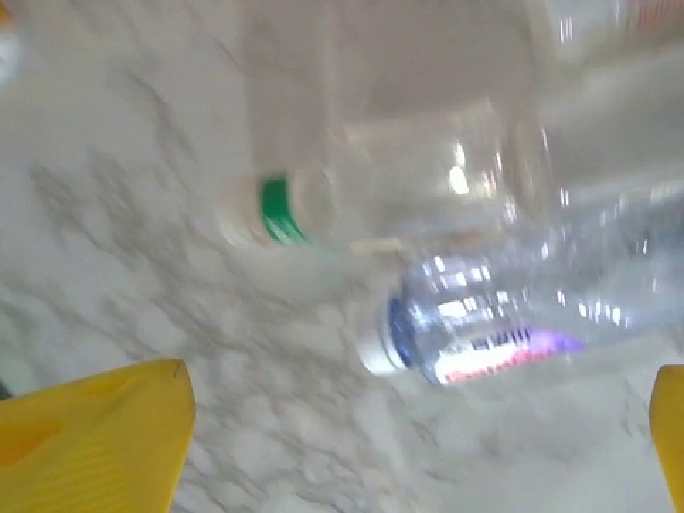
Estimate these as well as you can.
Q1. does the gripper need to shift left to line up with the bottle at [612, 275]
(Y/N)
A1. N.

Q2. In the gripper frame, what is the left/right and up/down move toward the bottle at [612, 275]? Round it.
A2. Right by 9 centimetres, down by 8 centimetres.

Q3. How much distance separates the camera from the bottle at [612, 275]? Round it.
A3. 26 centimetres.

